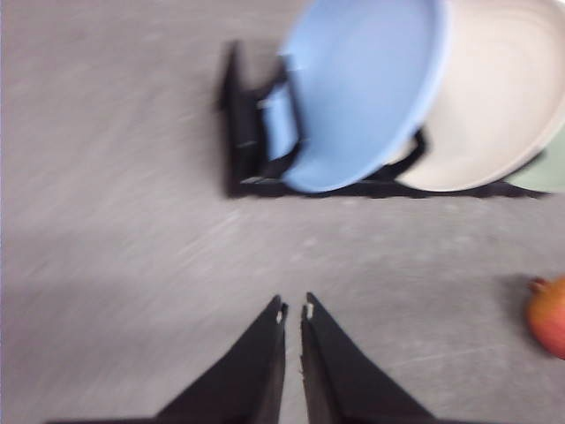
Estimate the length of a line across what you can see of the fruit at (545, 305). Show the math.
True span ~ 6.3 cm
Edge pixels: (545, 280), (545, 347)
Span in pixels = 347 - 280 = 67 px
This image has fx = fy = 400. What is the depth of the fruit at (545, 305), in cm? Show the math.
Depth = focal length * true span / span in pixels = 400 * 6.3 / 67 = 37.6 cm
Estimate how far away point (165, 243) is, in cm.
33.8
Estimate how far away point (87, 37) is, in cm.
42.5
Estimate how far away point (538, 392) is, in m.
0.37
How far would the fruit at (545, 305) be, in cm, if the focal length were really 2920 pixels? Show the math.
Depth = focal length * true span / span in pixels = 2920 * 6.3 / 67 = 274.6 cm
